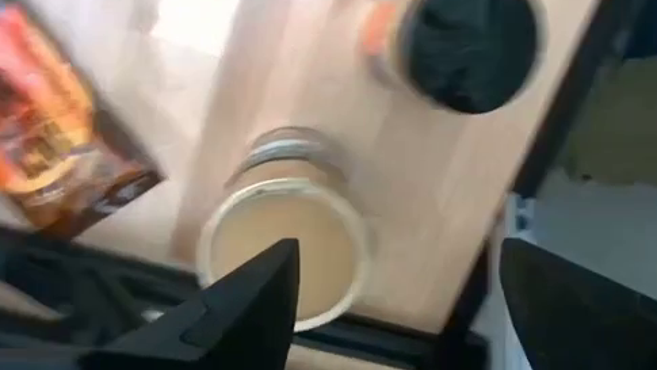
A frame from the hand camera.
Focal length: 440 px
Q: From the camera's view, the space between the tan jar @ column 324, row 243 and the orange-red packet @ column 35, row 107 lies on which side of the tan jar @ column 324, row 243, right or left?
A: left
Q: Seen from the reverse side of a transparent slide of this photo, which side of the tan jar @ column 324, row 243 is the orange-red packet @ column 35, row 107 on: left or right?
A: right
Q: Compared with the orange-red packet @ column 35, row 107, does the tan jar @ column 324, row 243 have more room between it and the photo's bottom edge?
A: no
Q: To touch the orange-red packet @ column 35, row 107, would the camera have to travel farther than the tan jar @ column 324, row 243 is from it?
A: yes
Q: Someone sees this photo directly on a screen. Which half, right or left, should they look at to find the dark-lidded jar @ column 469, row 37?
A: right
